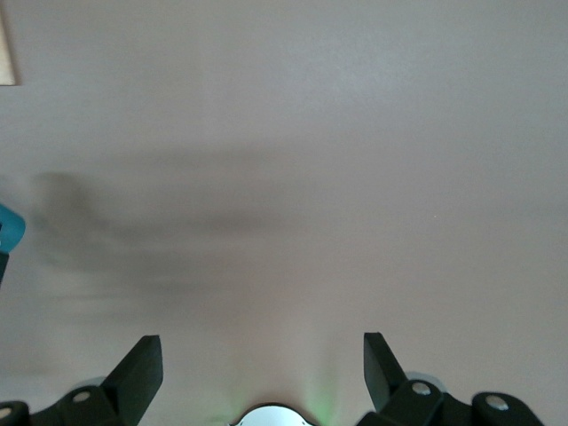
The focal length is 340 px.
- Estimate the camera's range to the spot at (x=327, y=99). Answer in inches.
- 20.2 inches
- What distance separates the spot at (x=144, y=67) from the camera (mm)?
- 501 millimeters
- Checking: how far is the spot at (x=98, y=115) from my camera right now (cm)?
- 52.3 centimeters
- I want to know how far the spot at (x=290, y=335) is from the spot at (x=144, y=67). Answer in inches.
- 20.1 inches
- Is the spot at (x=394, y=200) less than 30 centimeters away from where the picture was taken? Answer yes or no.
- no
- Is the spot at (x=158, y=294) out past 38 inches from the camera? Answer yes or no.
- no
